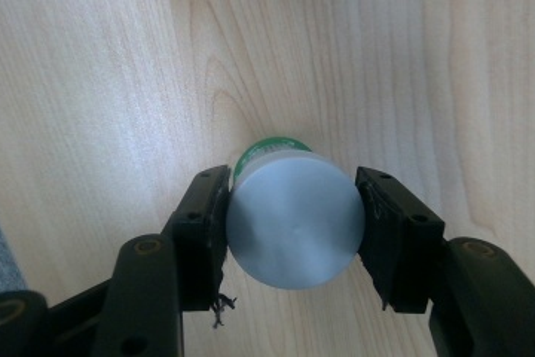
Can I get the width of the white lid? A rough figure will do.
0.04 m
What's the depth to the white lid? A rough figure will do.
0.09 m
